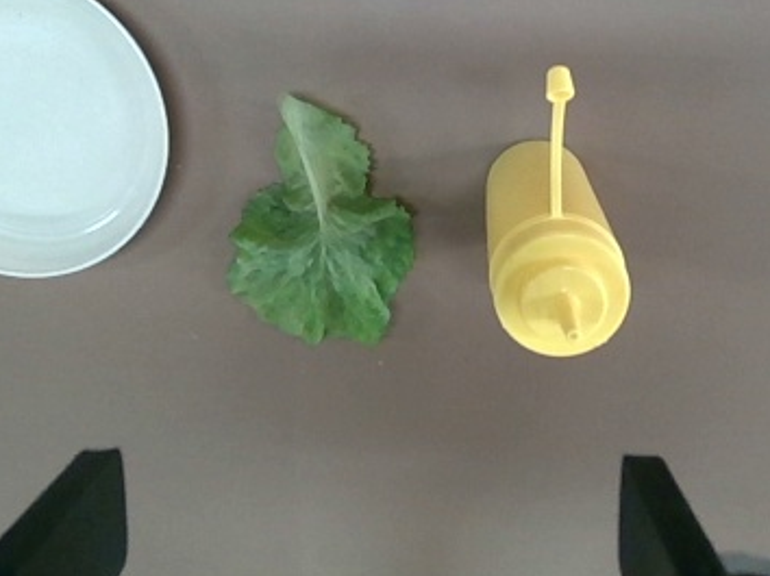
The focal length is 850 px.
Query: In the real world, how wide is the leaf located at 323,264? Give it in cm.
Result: 11.1 cm
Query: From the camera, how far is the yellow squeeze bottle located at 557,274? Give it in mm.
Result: 369 mm
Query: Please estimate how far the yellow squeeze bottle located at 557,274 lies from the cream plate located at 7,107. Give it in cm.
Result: 37.1 cm
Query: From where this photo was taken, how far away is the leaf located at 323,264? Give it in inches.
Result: 21.1 in
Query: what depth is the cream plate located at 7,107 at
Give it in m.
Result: 0.528 m
